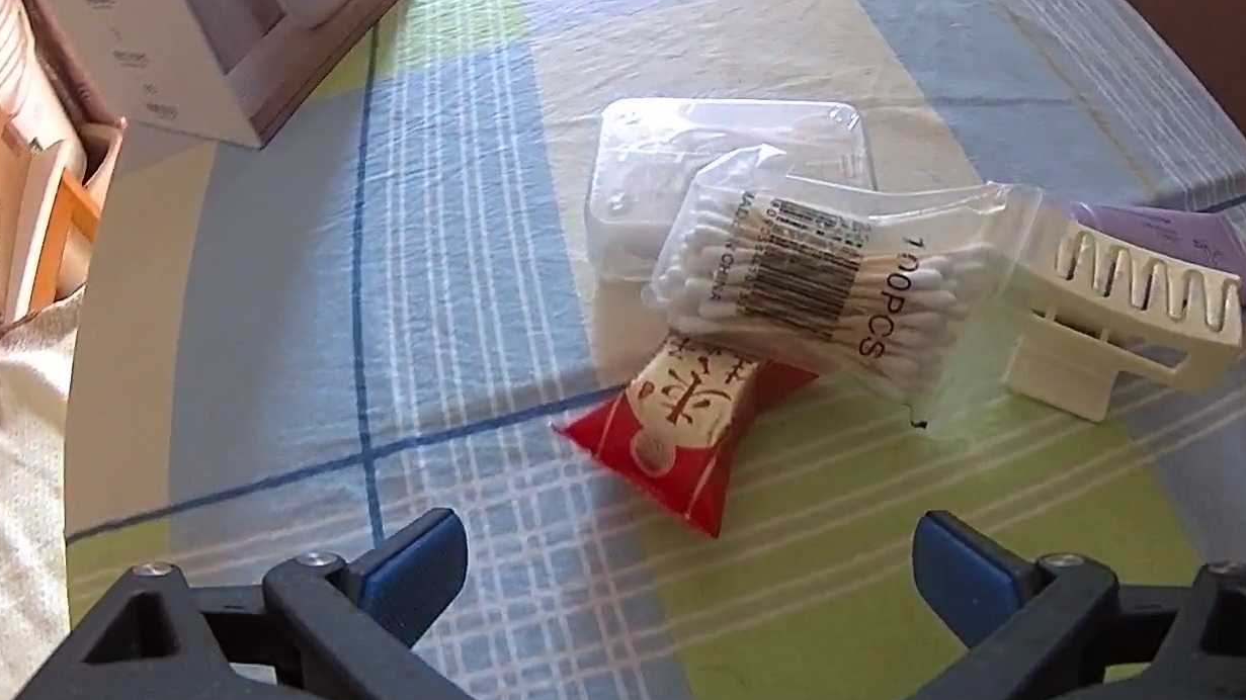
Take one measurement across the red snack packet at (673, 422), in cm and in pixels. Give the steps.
Actual size: about 4.0 cm
Endpoints: (635, 484), (718, 350)
Apparent size = sqrt((718 - 635)^2 + (484 - 350)^2) = 158 px
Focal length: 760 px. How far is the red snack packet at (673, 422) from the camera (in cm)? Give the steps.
Depth = focal length * actual size / apparent size = 760 * 4.0 / 158 = 19.2 cm
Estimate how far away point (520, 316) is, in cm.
23.0
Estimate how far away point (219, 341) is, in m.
0.23
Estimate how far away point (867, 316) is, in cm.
18.1
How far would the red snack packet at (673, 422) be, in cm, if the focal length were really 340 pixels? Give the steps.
Depth = focal length * actual size / apparent size = 340 * 4.0 / 158 = 8.6 cm
